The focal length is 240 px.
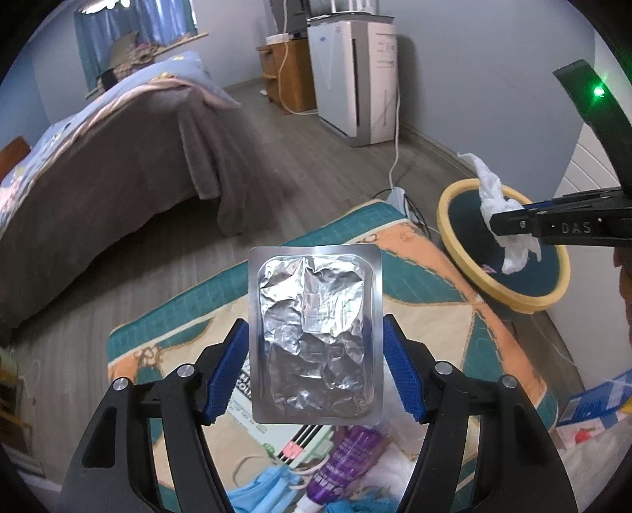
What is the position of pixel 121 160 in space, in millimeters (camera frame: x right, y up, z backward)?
(-507, 262, -439)

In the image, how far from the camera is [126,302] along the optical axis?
1.922ft

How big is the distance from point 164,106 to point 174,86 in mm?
69

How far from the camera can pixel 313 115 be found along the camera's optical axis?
49.98 inches

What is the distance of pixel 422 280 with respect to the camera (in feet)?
0.913

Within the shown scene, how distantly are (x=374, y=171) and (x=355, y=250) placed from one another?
2.683ft

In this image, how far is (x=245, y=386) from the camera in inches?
8.38

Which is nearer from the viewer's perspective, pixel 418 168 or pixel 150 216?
pixel 150 216

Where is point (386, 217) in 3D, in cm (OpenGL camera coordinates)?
(10.3, 6.3, -34.5)

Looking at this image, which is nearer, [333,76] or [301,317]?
[301,317]

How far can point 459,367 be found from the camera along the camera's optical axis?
20.8 cm

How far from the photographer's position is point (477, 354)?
21.0cm

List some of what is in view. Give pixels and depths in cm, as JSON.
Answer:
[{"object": "foil blister pack", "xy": [316, 339], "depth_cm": 10.3}, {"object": "purple tube", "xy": [348, 453], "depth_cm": 15.9}, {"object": "tissue", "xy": [497, 197], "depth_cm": 16.5}]

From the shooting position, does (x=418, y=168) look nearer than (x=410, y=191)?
No

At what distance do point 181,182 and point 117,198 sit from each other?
210 millimetres

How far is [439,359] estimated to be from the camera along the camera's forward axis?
0.220 m

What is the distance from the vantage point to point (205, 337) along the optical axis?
26.6 cm

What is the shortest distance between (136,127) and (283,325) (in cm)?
63.9
